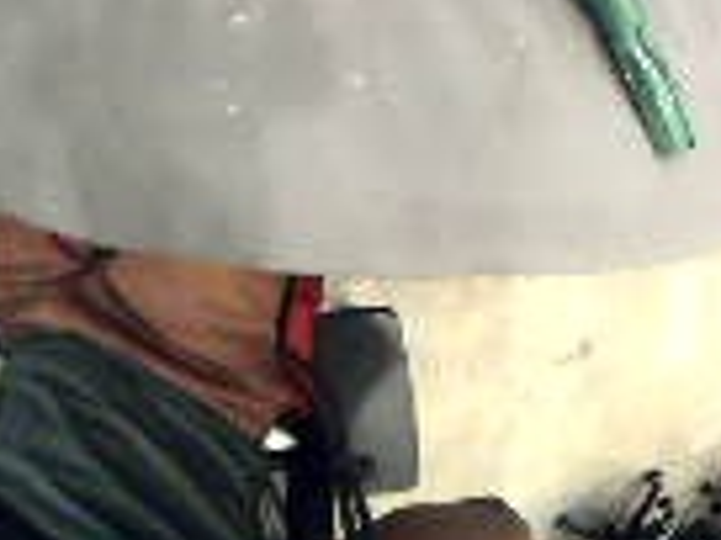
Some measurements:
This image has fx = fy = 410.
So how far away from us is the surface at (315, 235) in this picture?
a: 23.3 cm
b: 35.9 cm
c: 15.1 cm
a
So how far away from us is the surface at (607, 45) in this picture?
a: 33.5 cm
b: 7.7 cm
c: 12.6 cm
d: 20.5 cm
d
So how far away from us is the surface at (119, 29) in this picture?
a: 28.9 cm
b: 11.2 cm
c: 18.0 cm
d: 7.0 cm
c
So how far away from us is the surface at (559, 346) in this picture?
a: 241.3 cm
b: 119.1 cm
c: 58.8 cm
b
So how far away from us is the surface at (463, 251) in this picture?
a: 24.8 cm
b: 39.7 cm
a
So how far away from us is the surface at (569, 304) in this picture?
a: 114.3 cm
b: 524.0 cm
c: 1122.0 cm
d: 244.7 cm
a
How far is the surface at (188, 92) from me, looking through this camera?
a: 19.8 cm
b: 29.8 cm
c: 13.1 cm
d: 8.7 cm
a
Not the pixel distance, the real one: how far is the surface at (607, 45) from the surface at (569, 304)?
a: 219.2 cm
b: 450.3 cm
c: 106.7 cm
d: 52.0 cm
c
